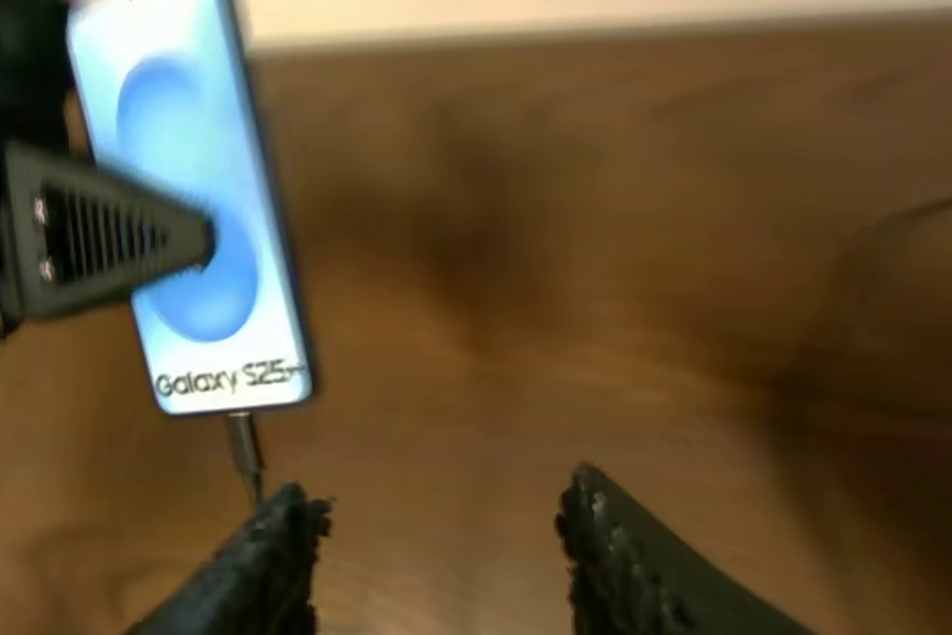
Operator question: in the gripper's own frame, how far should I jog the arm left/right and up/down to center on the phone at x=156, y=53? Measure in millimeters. left 88 mm; up 72 mm
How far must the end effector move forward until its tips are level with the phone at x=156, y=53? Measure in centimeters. about 13.5 cm
